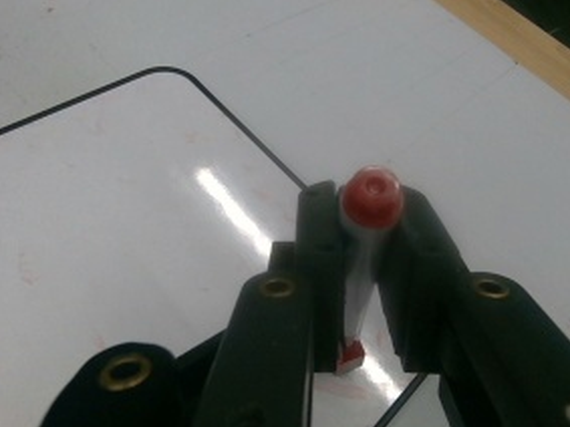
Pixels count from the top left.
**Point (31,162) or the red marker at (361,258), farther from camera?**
point (31,162)

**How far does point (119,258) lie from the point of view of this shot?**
~18.4 cm

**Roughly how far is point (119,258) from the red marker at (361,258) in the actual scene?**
~12.2 cm

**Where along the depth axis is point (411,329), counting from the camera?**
~8.0 cm

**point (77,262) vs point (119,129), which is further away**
point (119,129)

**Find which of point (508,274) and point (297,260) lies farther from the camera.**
point (508,274)

